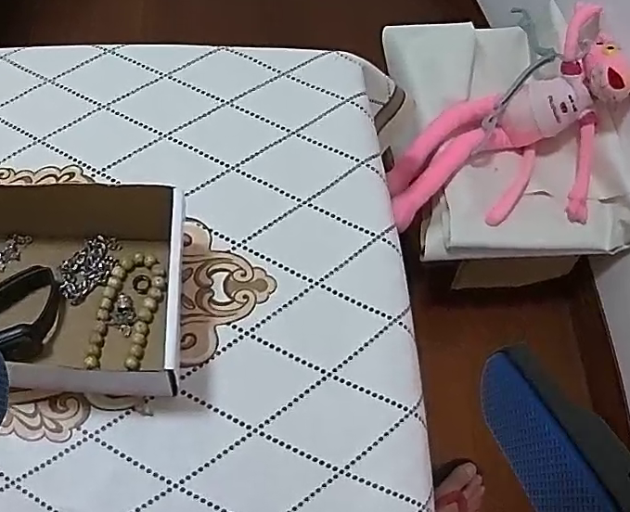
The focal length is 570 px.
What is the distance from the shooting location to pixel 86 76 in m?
0.46

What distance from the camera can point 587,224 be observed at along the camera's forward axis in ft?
2.56

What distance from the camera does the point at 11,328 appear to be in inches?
12.65

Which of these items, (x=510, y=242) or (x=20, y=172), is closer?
(x=20, y=172)

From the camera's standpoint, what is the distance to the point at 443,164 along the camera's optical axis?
766mm

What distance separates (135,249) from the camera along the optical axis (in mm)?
391

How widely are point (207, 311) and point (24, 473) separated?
167mm

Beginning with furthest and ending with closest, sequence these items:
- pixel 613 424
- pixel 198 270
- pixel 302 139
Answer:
1. pixel 613 424
2. pixel 302 139
3. pixel 198 270

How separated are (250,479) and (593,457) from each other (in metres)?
0.30

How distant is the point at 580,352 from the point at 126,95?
821 mm

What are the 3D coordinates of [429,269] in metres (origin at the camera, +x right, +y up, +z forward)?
(0.187, -0.024, 0.928)

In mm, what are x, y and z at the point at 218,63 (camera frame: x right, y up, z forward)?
(-84, 171, 484)

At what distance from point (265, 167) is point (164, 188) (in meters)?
0.12

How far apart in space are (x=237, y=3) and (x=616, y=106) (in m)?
0.81

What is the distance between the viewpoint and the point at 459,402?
84.0 centimetres

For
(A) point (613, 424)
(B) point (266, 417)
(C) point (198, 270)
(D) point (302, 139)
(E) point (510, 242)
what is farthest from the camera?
(A) point (613, 424)

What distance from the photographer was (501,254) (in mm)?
753

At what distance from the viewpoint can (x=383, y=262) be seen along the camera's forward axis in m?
0.42

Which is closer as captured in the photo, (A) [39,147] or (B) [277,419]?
(B) [277,419]

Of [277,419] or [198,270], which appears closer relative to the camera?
[277,419]

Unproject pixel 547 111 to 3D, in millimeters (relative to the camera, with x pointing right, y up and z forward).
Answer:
(347, 200, 774)

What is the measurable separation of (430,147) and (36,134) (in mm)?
534

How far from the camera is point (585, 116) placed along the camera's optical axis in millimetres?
761
